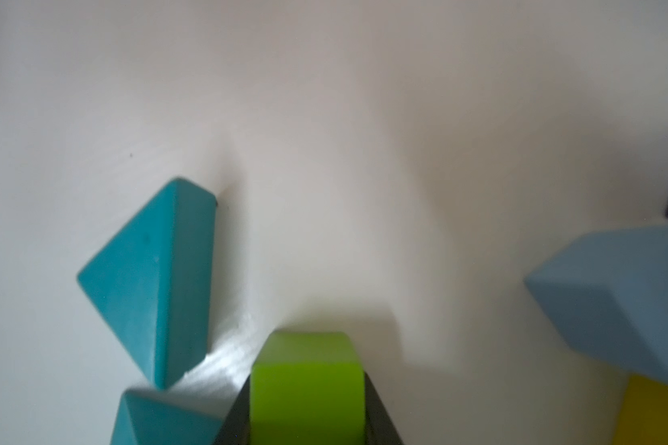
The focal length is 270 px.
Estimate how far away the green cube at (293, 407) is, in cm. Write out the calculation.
Physical span ≈ 3.1 cm
Endpoints: (249, 407), (364, 407)
Span in the image = 364 - 249 = 115 px
Distance from the camera = focal length * physical span / span in the image = 270 * 3.1 / 115 = 7.3 cm
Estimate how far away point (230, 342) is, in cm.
10.0
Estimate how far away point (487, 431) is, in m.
0.096
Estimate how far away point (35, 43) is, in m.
0.110
